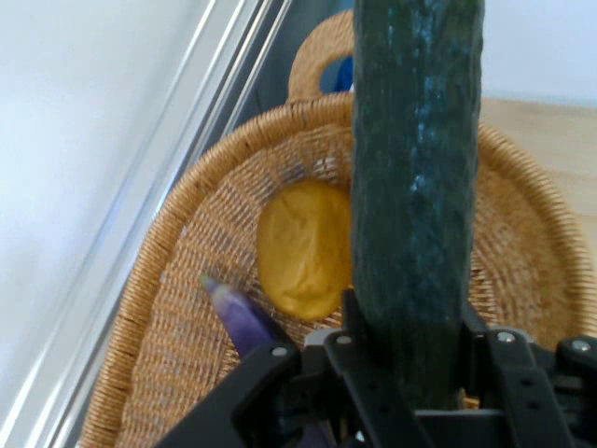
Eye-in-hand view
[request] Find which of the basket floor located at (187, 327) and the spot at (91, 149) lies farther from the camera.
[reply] The spot at (91, 149).
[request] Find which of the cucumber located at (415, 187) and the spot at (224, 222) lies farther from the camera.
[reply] The spot at (224, 222).
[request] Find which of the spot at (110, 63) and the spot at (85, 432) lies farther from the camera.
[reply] The spot at (110, 63).
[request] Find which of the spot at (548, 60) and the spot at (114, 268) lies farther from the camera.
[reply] The spot at (114, 268).
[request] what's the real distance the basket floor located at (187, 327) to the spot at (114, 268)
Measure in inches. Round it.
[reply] 4 inches.
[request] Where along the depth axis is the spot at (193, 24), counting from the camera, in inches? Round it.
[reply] 20 inches.
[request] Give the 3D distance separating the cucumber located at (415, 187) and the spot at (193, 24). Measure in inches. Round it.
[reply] 16 inches.
